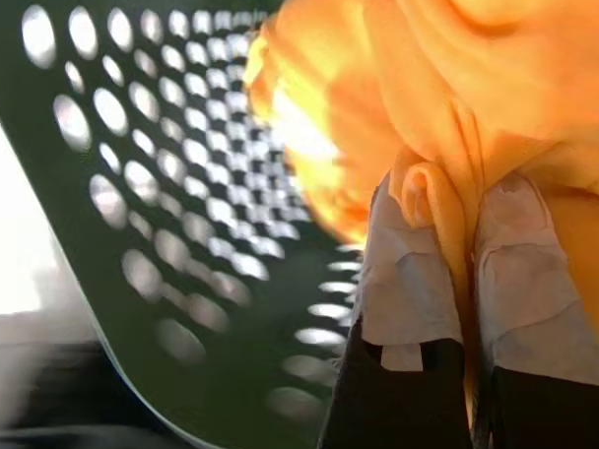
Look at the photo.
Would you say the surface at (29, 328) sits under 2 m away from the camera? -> Yes
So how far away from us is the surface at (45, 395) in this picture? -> 0.608 m
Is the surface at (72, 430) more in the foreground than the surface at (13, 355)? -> Yes
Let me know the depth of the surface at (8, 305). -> 0.671 m
